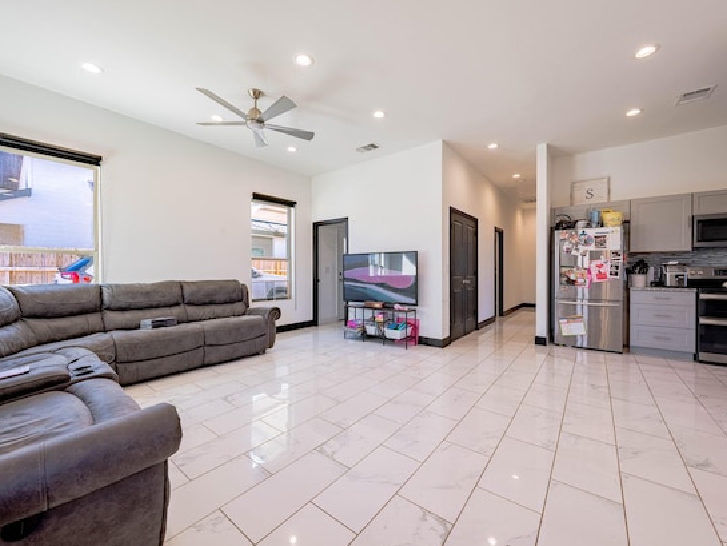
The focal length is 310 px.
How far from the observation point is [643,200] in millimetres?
4150

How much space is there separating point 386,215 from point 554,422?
3610mm

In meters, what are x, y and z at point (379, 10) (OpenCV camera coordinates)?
(0.12, -1.87, 2.23)

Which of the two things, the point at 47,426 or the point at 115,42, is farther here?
the point at 115,42

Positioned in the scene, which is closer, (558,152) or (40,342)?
(40,342)

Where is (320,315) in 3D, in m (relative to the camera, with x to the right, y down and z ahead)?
(-0.87, 0.88, 6.40)

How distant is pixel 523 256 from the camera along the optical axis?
857 centimetres

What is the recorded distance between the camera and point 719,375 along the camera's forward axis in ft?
10.4

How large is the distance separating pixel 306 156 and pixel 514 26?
3.44m

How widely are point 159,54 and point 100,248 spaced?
236 centimetres

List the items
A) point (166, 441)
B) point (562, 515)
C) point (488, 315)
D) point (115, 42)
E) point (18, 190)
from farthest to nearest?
point (488, 315)
point (18, 190)
point (115, 42)
point (562, 515)
point (166, 441)

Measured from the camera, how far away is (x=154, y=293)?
3.82 m

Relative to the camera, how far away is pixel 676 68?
281 centimetres

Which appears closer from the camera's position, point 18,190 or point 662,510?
point 662,510

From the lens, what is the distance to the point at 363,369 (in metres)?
3.51

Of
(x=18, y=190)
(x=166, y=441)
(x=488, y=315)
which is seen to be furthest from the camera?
(x=488, y=315)

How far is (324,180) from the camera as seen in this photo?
597 cm

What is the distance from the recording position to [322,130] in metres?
4.13

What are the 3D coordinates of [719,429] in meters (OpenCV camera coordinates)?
(2.48, 1.09, 2.13)

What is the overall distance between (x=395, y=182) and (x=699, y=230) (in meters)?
3.94

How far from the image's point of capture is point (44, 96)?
11.0 ft

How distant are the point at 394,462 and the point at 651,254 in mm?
4800

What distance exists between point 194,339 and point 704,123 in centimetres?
666
